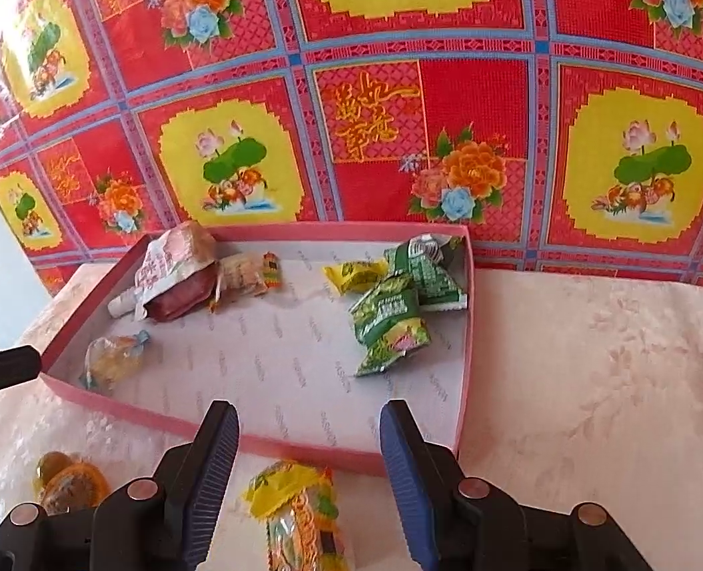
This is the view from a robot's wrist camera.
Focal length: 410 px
**Question:** Let me know the depth of pixel (515, 236). (in millimetres) Roughly is fine.
**Answer:** ~271 mm.

**Question:** Pixel (305, 452) is how far from the camera, in millimetres? Roughly is fine.
**Answer:** ~166 mm.

**Question:** Distance from pixel (443, 86) to pixel (149, 145), in millimetres? Roughly is fine.
**Answer:** ~223 mm.

**Question:** Which is nearest the camera out of pixel (416, 264) and pixel (120, 252)?
**Answer:** Pixel (416, 264).

**Question:** Which one is closer to the lens, pixel (380, 80) or pixel (149, 145), in this image?
**Answer:** Pixel (380, 80).

**Question:** Range to pixel (443, 86), in millimetres? Roughly is fine.
**Answer:** ~217 mm.

**Question:** Work out how far pixel (120, 252) is from pixel (380, 80). (in millimetres) Roughly is fine.
**Answer:** ~309 mm.

